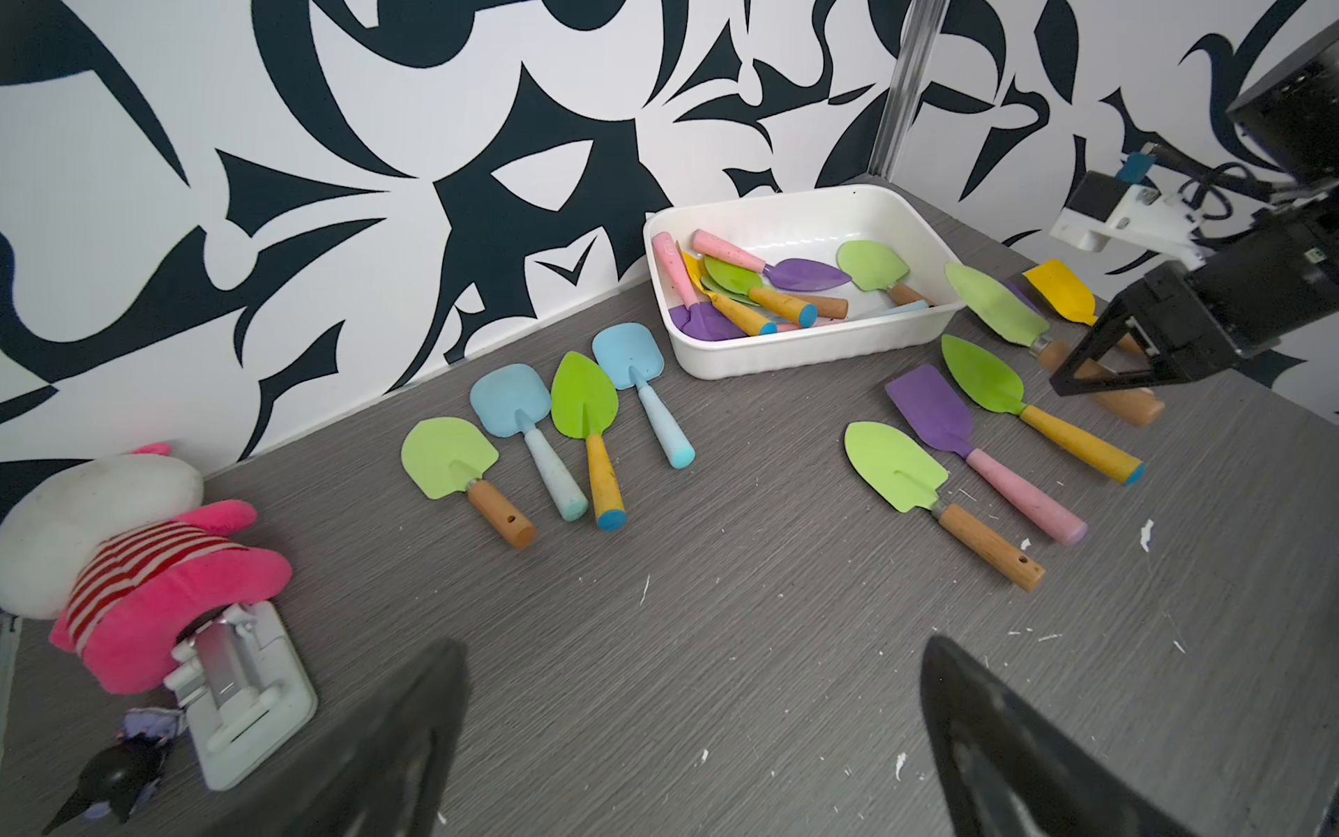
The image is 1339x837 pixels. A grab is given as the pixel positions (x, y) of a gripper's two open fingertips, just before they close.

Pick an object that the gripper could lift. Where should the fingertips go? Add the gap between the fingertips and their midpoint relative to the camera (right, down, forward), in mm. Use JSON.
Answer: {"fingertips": [[939, 552], [967, 501]], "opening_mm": 61, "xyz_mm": [242, 103, 418]}

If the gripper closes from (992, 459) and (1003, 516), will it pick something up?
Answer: Yes

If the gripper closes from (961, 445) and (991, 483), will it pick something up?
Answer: No

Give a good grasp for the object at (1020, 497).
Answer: [[951, 476], [994, 446]]

